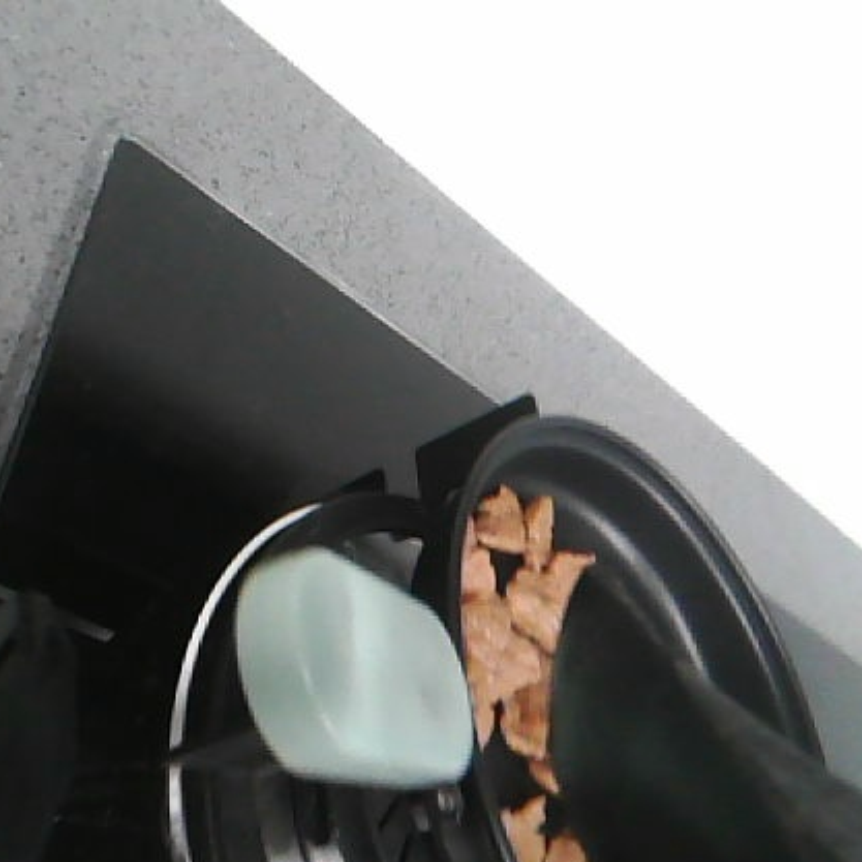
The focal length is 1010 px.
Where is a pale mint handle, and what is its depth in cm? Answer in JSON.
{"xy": [354, 691], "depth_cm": 14.0}
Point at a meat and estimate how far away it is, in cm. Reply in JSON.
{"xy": [501, 528], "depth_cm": 27.3}
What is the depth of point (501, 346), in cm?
45.0
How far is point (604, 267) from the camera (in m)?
0.49
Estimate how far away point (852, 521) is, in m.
0.66
